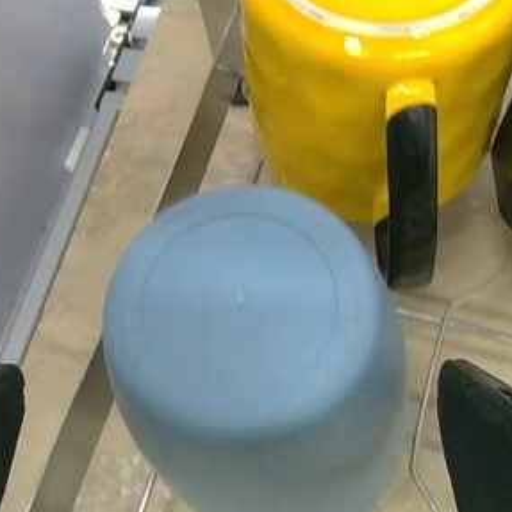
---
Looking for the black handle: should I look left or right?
Right
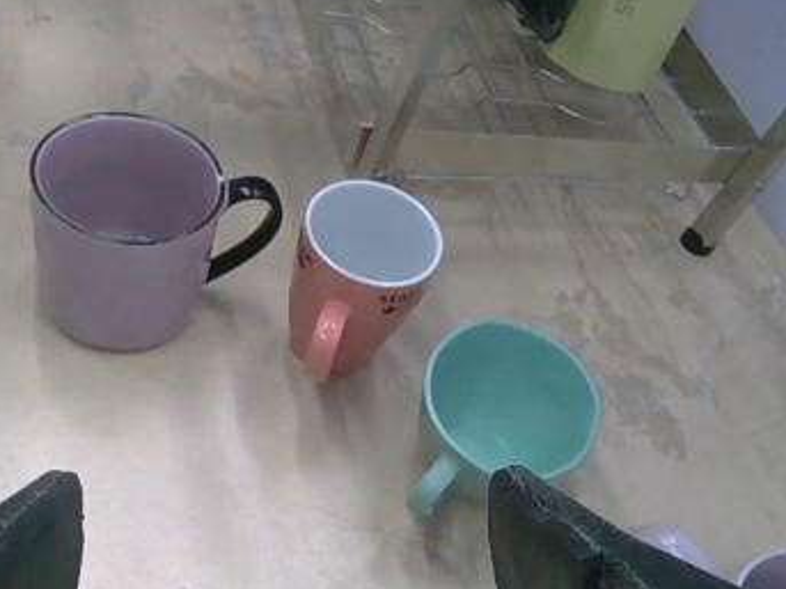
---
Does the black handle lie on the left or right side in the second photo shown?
Left
